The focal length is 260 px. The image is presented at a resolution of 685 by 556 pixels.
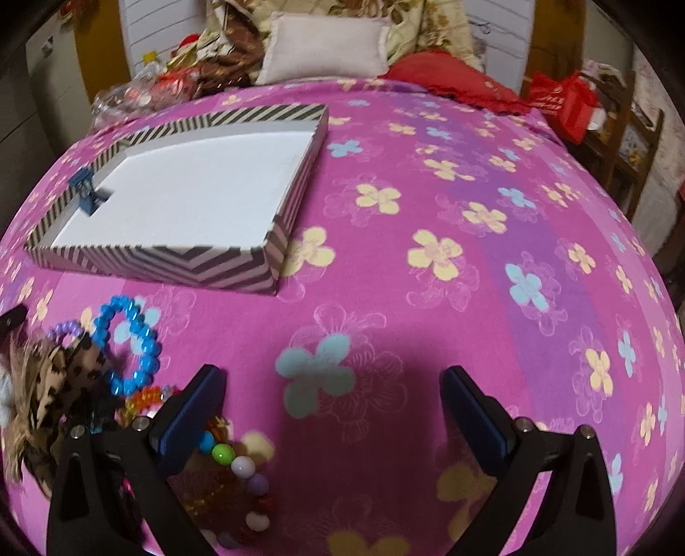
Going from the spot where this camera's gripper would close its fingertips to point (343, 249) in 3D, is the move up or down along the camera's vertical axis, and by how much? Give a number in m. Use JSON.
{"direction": "up", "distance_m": 0.063}

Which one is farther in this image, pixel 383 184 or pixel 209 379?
pixel 383 184

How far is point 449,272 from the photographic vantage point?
14.9 cm

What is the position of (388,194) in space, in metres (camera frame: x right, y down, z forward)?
(0.046, -0.077, 0.193)

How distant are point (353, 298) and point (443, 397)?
0.069 meters

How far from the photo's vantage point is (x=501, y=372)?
112 millimetres

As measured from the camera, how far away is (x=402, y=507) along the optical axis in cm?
8.0

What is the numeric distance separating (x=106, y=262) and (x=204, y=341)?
0.100m

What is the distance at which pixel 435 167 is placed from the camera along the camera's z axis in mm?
223

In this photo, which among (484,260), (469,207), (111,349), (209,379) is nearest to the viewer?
(209,379)

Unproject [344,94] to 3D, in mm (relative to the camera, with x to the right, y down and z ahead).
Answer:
(26, -355, 370)

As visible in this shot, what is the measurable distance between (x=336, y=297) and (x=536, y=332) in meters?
0.126

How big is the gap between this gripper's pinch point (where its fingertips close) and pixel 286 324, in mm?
31

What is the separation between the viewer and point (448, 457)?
0.091 meters

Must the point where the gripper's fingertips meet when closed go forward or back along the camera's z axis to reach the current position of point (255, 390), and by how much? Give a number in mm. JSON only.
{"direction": "back", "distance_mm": 18}

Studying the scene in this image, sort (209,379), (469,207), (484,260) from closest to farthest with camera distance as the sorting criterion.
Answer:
(209,379) < (484,260) < (469,207)

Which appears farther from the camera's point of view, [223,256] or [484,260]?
[484,260]

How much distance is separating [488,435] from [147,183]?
344 millimetres

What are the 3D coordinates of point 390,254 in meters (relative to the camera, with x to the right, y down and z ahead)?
(0.037, -0.024, 0.157)

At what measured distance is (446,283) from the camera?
0.473 feet

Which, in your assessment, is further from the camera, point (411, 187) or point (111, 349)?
point (411, 187)

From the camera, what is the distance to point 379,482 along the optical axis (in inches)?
3.45

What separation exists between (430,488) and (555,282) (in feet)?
0.559

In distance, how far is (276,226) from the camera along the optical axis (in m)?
0.125

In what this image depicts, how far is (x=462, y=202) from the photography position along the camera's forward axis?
0.624ft

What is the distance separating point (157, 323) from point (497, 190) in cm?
30.5

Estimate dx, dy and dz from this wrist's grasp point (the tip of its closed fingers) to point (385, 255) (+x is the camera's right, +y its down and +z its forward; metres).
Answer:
(0.032, -0.059, 0.027)
